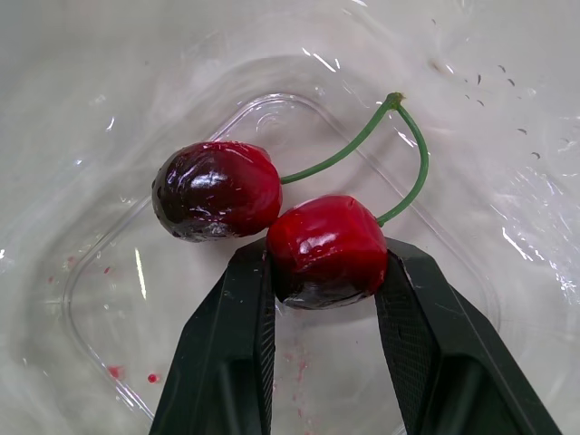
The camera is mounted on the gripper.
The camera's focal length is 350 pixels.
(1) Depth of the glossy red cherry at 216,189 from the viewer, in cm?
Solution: 8.2 cm from the camera.
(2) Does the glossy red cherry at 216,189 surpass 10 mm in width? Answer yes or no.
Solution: Yes
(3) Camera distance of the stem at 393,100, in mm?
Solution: Estimated at 108 mm.
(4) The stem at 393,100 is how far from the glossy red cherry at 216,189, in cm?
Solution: It comes to 6.3 cm.
